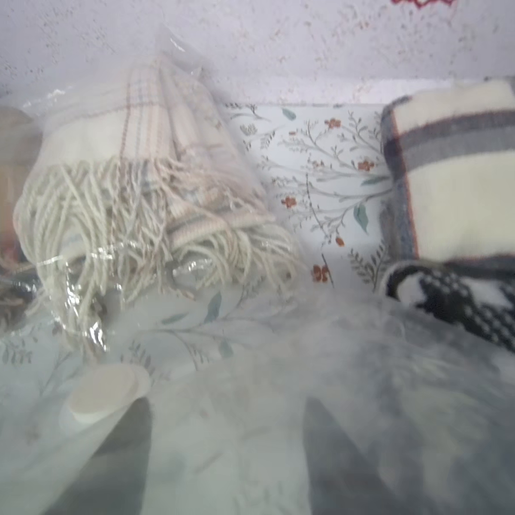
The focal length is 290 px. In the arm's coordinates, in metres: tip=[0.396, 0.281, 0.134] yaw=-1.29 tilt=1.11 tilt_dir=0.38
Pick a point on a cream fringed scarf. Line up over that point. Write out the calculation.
Cream fringed scarf: at (139, 179)
Spot straight below the gripper: (265, 449)
Gap right in the picture ≈ -0.089 m
Gap up in the picture ≈ 0.182 m
Picture right, in the arm's axes = (cos(yaw), sin(yaw)) = (cos(-1.29), sin(-1.29)) = (0.277, -0.961)
Picture up, in the arm's axes = (-sin(yaw), cos(yaw)) = (0.961, 0.277)
Move = gap right · picture right + gap up · picture up = -0.089 · (0.277, -0.961) + 0.182 · (0.961, 0.277) = (0.150, 0.136) m
Goal = tip + move = (0.396, 0.281) + (0.150, 0.136) = (0.546, 0.417) m
Distance to move = √(0.150² + 0.136²) = 0.202 m
Lined up to begin with (within 0.02 m)? 0.202 ≥ 0.02, so no
